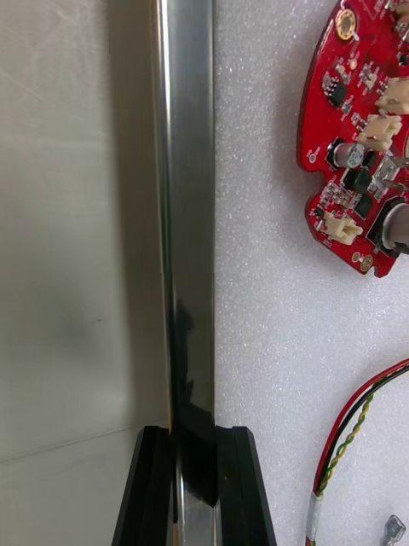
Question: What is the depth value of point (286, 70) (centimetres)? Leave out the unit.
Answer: 10.5

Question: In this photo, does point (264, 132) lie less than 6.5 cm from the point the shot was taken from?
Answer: no

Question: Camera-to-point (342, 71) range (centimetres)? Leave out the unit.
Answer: 9.8

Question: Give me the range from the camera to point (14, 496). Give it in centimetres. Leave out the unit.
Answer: 11.0

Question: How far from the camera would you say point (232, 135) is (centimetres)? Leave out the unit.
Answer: 10.6

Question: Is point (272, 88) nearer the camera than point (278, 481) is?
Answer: yes

